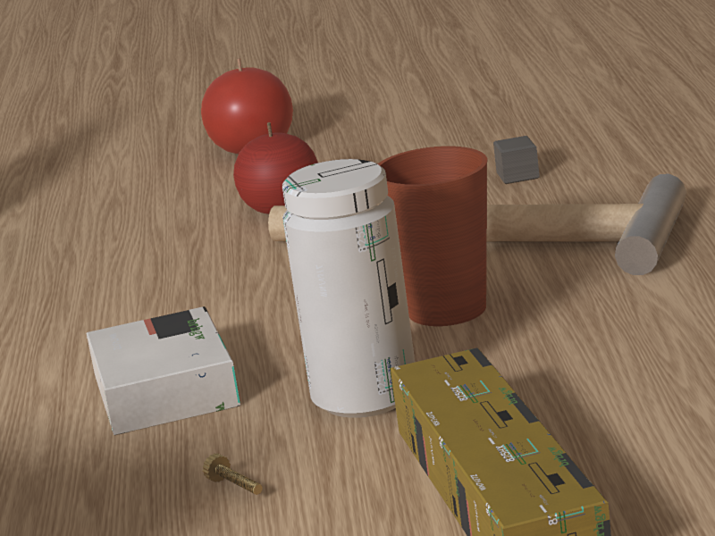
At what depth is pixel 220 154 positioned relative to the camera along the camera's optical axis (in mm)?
1467

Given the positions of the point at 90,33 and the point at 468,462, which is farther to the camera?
the point at 90,33

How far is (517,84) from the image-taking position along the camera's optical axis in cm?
153.8

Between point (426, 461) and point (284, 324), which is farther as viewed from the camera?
point (284, 324)

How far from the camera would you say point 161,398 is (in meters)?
1.015

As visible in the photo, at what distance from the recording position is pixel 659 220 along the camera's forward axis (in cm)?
114.6

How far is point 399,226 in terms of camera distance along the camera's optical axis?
42.23 inches

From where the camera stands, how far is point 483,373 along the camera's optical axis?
0.936 m

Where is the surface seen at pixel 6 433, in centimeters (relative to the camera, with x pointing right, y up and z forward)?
(-20.1, -9.5, 103.7)

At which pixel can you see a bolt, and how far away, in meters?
[222, 470], 0.941 meters

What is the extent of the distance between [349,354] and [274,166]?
33.2 cm

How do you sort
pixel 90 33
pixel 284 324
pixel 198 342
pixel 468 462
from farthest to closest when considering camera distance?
pixel 90 33 > pixel 284 324 > pixel 198 342 > pixel 468 462

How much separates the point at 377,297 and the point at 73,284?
1.119 ft

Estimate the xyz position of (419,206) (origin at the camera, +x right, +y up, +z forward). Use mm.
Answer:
(36, 36, 1058)

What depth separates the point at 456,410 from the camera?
0.902 metres

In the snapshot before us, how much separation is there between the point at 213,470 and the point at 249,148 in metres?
0.400

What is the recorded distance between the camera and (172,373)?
101.2 cm

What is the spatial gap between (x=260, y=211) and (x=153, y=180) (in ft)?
0.512

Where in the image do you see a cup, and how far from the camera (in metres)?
(441, 230), 1.065 metres
